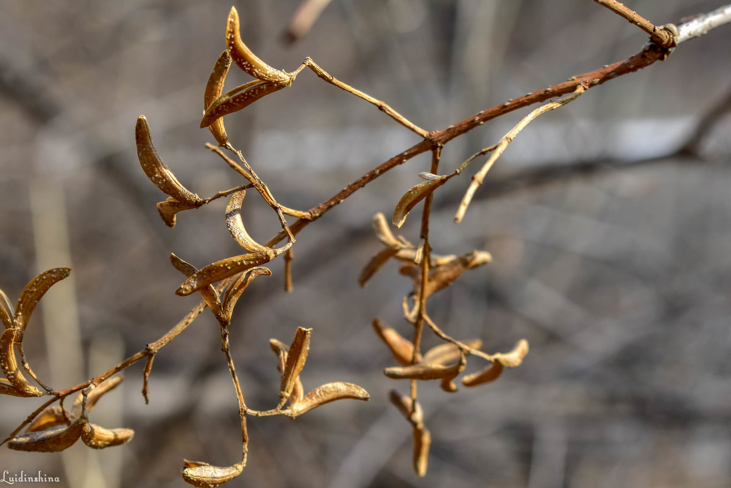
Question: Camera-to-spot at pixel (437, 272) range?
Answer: 5.2 inches

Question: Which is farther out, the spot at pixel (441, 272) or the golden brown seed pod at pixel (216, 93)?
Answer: The spot at pixel (441, 272)

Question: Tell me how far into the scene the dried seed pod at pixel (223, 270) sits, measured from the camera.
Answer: 3.5 inches

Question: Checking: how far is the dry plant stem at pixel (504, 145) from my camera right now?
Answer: 3.6 inches

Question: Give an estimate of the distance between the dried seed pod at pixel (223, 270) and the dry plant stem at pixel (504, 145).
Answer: 1.9 inches

